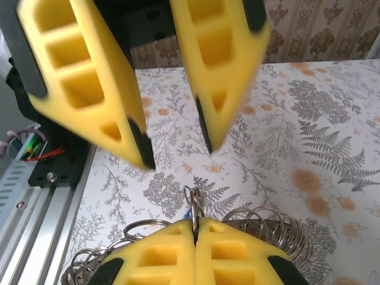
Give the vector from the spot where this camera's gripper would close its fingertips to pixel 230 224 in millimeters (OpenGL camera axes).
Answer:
(47, -65, -191)

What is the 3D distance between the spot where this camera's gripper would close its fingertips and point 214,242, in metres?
0.024

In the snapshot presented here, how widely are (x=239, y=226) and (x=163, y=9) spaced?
0.244 meters

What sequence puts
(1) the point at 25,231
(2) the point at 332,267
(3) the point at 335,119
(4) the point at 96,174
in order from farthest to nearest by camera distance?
1. (3) the point at 335,119
2. (4) the point at 96,174
3. (1) the point at 25,231
4. (2) the point at 332,267

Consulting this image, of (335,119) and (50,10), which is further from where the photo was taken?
(335,119)

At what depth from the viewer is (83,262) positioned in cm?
25.4

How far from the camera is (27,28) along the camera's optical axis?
66 millimetres

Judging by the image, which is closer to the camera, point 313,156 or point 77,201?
point 77,201

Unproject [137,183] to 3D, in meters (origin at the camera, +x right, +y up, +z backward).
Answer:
(-0.078, -0.060, -0.338)

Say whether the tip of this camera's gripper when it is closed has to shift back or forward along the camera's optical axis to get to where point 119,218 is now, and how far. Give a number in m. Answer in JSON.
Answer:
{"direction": "forward", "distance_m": 0.206}

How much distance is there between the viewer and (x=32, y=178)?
13.20 inches

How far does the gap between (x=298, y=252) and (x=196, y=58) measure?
0.273m

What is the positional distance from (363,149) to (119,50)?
1.383 ft

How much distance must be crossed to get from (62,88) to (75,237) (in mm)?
273

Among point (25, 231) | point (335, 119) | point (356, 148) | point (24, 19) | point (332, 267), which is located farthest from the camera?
point (335, 119)

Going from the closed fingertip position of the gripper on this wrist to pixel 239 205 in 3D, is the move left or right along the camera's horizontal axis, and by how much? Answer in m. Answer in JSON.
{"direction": "right", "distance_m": 0.063}

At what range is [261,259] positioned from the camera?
61mm

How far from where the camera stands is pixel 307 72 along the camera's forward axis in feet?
1.820

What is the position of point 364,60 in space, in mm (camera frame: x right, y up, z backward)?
(446, 210, -592)

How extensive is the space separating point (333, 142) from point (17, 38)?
17.11 inches

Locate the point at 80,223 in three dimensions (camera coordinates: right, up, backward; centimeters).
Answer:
(-14.2, -10.4, -29.5)

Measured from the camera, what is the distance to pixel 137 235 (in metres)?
0.283

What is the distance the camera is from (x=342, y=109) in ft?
1.480

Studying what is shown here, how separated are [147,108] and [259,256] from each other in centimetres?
42.7

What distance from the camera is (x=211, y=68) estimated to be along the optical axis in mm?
69

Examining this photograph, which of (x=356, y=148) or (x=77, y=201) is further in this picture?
(x=356, y=148)

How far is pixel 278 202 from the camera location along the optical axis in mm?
311
